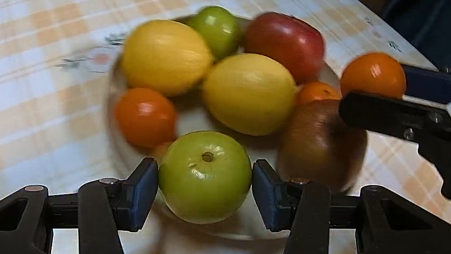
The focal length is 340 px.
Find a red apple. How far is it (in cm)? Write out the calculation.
Position in the image: (285, 44)
Opposite edges: (251, 21), (322, 67)
Size in the image = sqrt((322 - 251)^2 + (67 - 21)^2) = 85 px
Actual size: about 6.6 cm
Depth = focal length * actual size / size in the image = 340 * 6.6 / 85 = 26.4 cm
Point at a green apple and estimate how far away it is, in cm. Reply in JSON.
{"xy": [206, 178], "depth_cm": 14.2}
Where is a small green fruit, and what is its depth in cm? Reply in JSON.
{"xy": [217, 26], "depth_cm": 26.0}
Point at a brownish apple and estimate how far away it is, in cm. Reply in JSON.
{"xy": [319, 146], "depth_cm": 19.1}
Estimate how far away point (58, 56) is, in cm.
27.0
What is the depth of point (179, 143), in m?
0.156
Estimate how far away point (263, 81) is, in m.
0.214
